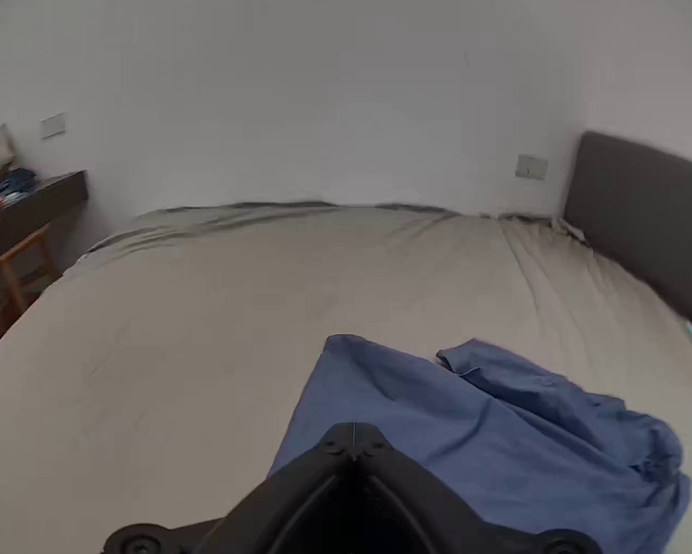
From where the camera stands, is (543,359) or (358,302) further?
(358,302)

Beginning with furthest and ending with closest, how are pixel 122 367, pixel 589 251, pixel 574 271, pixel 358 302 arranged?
pixel 589 251 > pixel 574 271 > pixel 358 302 > pixel 122 367

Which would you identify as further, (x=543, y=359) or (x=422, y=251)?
(x=422, y=251)

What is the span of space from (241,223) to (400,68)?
2.609ft

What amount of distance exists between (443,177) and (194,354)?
1108mm

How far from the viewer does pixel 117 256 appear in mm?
746

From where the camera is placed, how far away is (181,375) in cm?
40.8

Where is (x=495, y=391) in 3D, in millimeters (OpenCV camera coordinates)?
(217, 165, 393)

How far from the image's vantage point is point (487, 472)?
0.29 metres

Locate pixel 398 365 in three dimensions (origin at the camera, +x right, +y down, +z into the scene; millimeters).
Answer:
(74, 127, 424)

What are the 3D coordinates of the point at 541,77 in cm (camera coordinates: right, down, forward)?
(81.8, -87.0, 96.3)

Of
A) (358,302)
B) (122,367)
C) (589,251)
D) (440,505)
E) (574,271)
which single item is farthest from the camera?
(589,251)

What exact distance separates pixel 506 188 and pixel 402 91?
62.0cm

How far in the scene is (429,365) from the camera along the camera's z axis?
1.409 ft

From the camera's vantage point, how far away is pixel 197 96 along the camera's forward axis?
0.93m

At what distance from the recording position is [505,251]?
84.7cm

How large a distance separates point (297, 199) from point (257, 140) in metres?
0.28

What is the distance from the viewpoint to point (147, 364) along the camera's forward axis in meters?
0.42

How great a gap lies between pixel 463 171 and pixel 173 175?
1.16 metres

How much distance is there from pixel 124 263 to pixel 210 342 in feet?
1.57

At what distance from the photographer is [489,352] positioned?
0.46 meters

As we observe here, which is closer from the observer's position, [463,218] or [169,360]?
[169,360]

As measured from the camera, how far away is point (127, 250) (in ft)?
2.55
